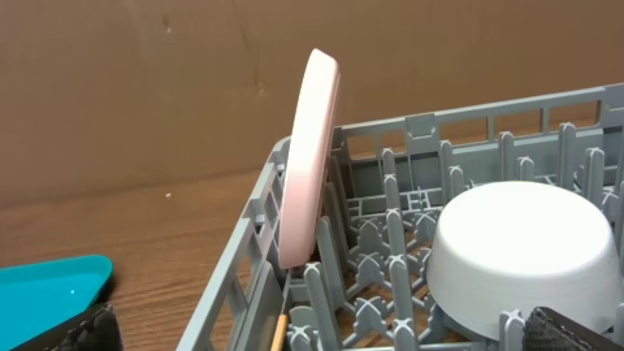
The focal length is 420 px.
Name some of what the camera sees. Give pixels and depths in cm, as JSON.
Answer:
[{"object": "plate", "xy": [306, 155], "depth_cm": 27.0}, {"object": "rack", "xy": [233, 293], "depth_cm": 27.1}, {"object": "bowl", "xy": [527, 254], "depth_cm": 23.1}]

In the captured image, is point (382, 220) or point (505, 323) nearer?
point (505, 323)

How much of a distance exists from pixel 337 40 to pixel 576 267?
0.43 meters

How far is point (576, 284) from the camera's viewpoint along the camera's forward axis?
22.0 cm

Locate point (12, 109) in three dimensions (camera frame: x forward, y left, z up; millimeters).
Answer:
(649, 459, 101)

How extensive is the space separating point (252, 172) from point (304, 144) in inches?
15.35

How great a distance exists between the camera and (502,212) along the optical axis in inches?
10.57

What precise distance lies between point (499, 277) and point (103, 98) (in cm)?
59.6

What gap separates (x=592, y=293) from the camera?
0.22m

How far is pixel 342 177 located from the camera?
0.46 metres

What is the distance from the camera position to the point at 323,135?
27.4cm

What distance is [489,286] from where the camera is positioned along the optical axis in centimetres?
23.3

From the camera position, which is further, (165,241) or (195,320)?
(165,241)

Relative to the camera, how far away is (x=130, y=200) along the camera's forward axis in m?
0.65

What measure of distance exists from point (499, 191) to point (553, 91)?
14.30 inches

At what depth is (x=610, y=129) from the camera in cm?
39.9

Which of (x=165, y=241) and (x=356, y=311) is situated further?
(x=165, y=241)

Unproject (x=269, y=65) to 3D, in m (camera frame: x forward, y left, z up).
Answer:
(0.584, 0.058, 0.152)
